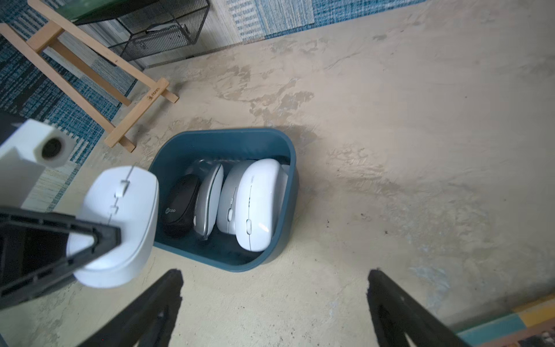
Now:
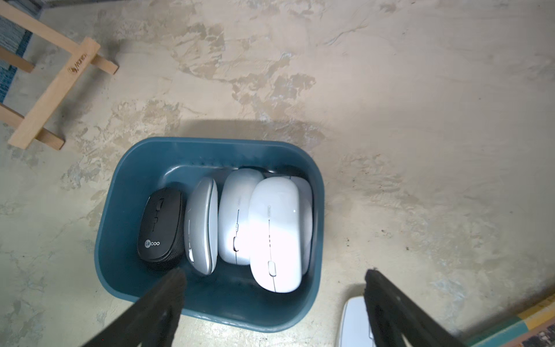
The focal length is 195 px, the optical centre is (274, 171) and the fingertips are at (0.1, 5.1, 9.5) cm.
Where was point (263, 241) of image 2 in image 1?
[245, 202]
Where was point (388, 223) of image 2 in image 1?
[368, 207]
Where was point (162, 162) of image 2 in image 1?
[190, 155]
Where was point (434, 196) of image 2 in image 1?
[416, 183]
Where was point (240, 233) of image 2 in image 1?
[233, 205]
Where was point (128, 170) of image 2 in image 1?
[165, 157]
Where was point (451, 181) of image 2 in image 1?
[434, 170]
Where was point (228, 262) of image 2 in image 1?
[222, 232]
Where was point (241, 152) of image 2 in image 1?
[245, 144]
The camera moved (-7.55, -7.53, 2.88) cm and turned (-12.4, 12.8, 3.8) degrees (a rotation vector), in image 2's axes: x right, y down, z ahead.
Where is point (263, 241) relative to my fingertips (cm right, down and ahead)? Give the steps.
In image 1: (245, 202)
Lens distortion: small
With the camera's turn undone = (245, 202) rotated by (12.4, -12.8, -3.8) degrees = (200, 163)
Parallax in y = 163 - 241 = -78 px
Pixels from centre = 163 - 171 = -8 px
Depth = (focal length * move down - pixels from centre * move ahead) / parallax = (195 * (-7.53) - (-8) * 2.88) / (-78) = (-1468.35 - (-23.04)) / (-78) = -1445.31 / (-78) = 18.5 cm
Right of the camera: about -1.0 cm
Down from the camera: about 6.2 cm
Offset = (right, down, depth) - fingertips = (-1.0, 6.2, 18.5) - (0.1, 5.1, 9.5) = (-1.1, 1.1, 9.0) cm
Between the fingers? no
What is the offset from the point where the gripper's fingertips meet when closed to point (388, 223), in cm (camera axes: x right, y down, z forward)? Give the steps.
In image 1: (368, 207)
Lens distortion: small
With the camera's turn undone = (368, 207) rotated by (12.4, -12.8, -3.8) degrees = (318, 159)
Parallax in x = 318 - 388 = -70 px
Pixels from centre = 318 - 274 = 44 px
Depth = (focal length * move right - pixels from centre * move ahead) / parallax = (195 * (-7.55) - 44 * 2.88) / (-70) = (-1472.25 - 126.72) / (-70) = -1598.97 / (-70) = 22.8 cm
Right of the camera: about 13.3 cm
Down from the camera: about 5.6 cm
Offset = (right, down, depth) - fingertips = (13.3, 5.6, 22.8) - (0.1, 5.1, 9.5) = (13.2, 0.5, 13.3) cm
Between the fingers? no
